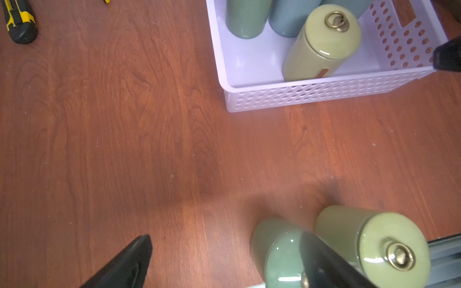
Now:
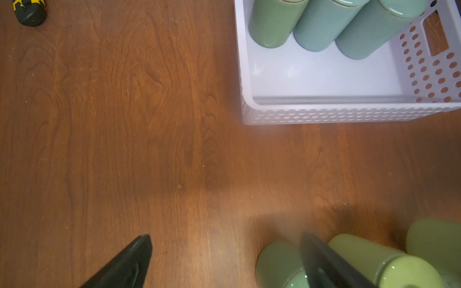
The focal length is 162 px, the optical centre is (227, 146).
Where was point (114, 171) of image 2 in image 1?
[110, 167]
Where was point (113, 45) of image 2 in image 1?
[100, 52]
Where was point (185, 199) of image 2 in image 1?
[179, 186]
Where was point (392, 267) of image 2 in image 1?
[371, 223]
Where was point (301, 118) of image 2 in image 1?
[281, 100]
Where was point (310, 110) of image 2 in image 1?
[286, 89]
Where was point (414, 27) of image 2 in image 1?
[384, 2]
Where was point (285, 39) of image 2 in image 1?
[261, 28]
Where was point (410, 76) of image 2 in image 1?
[385, 49]
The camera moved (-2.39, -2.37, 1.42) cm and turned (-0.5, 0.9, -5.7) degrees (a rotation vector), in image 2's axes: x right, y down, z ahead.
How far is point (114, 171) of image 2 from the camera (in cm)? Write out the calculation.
In image 1: (110, 167)
Lens distortion: small
Corrected for the turn = (110, 167) rotated by (0.5, -0.9, 5.7) degrees = (105, 154)
Shift in y = 154 - 171 = -17 px
Pixels from centre = 154 - 146 = 8 px
Depth = (focal length · move down - pixels from centre · move ahead) / shift = (162 · (-2.37) - 8 · 1.42) / (-17) = (-383.94 - 11.36) / (-17) = -395.3 / (-17) = 23.3 cm
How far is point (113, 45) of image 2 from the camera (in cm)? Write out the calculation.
In image 1: (100, 52)
Lens distortion: small, but non-square pixels can throw off triangulation
Estimated depth ≈ 26.9 cm
